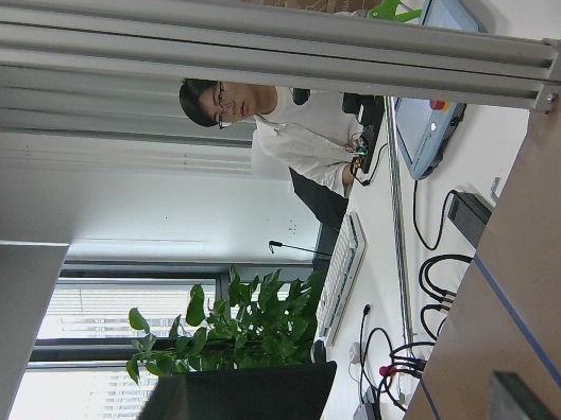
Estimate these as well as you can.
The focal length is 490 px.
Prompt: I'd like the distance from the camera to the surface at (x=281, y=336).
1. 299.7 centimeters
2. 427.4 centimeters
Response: 1

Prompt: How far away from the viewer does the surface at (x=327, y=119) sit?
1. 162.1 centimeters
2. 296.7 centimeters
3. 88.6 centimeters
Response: 1

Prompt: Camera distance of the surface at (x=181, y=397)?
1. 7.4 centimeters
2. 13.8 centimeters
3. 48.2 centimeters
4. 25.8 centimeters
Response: 2

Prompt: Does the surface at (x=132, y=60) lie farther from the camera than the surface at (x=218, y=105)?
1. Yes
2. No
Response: 2

